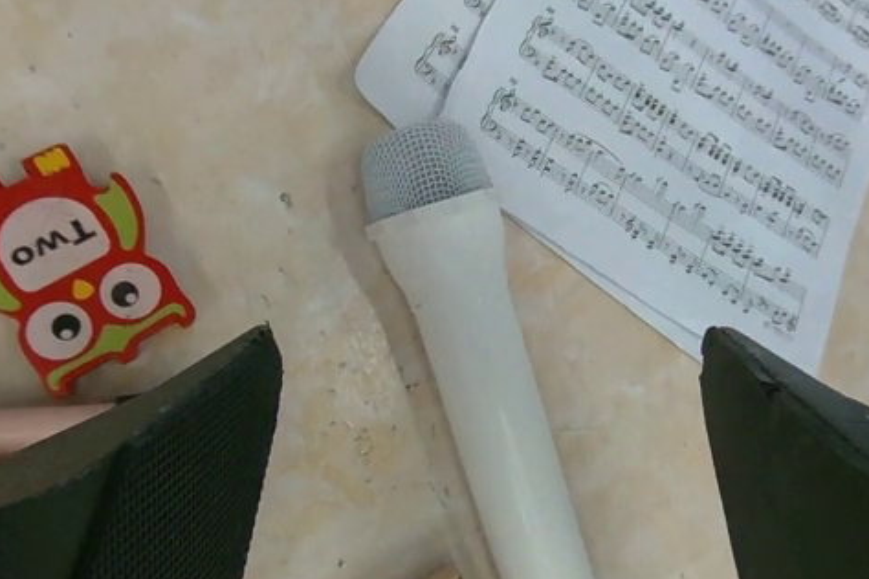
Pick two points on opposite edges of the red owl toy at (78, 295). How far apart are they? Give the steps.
Physical size ≈ 6.1 cm
Edge pixels: (16, 183), (113, 357)
Size in the image = √((113 − 16)² + (357 − 183)²) = 199 px
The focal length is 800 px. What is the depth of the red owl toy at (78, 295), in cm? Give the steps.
Distance from the camera = focal length × physical size ÷ size in the image = 800 × 6.1 ÷ 199 = 24.5 cm
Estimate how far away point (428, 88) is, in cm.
31.7
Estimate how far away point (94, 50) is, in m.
0.272
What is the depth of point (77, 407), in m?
0.236
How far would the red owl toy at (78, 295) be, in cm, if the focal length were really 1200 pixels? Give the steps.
Distance from the camera = focal length × physical size ÷ size in the image = 1200 × 6.1 ÷ 199 = 36.8 cm
